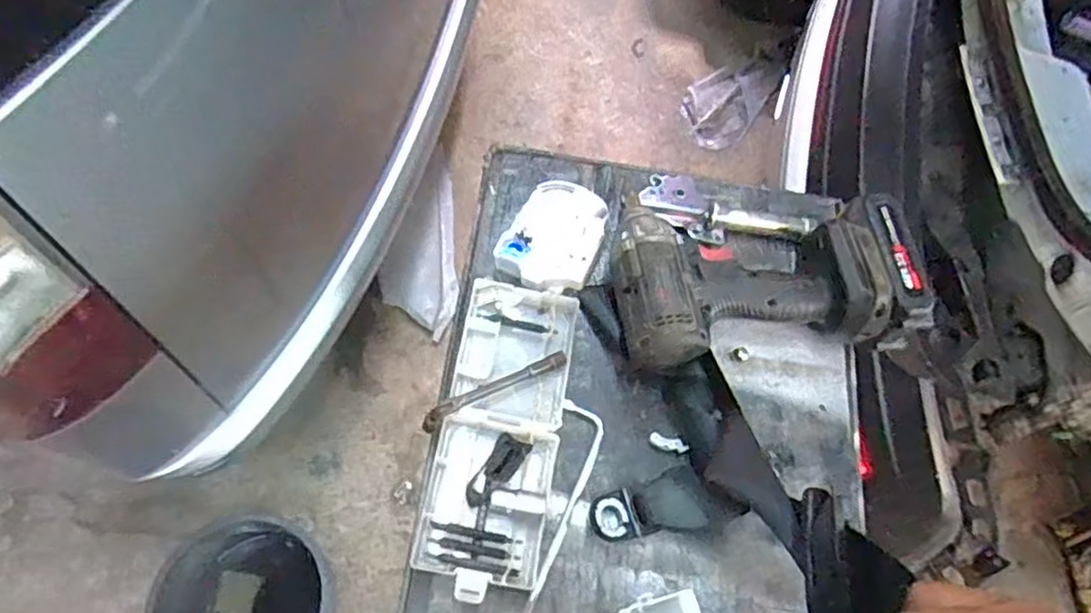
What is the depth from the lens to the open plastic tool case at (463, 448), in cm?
52.0
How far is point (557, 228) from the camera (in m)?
0.573
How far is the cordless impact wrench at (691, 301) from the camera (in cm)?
56.4
